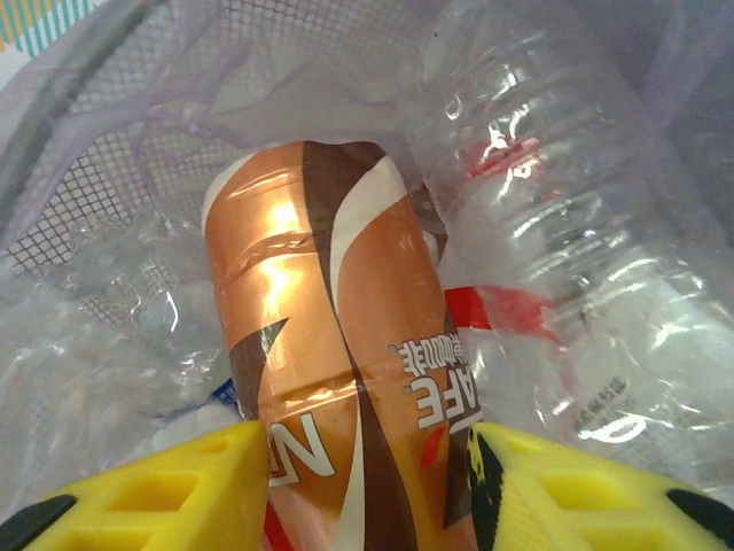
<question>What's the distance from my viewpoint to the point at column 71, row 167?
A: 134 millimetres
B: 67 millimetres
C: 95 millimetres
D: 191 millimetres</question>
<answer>A</answer>
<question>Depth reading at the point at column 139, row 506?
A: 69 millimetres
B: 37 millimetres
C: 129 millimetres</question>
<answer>A</answer>
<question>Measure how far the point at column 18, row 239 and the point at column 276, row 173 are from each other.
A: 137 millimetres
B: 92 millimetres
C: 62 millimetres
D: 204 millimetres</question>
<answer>B</answer>
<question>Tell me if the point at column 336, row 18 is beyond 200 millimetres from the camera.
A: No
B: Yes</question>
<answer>A</answer>
